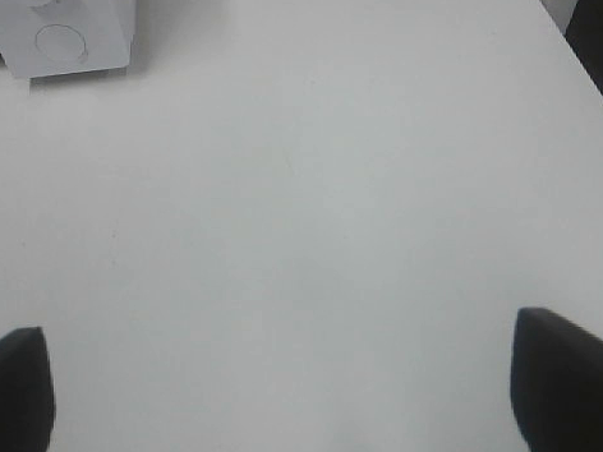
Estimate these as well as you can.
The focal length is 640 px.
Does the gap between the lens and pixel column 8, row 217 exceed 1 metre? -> no
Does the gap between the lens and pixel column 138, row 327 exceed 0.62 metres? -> no
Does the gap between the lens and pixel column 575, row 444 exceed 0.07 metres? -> yes
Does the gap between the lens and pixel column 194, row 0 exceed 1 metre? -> no
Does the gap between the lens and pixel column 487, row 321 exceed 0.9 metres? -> no
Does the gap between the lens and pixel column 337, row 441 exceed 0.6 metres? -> no
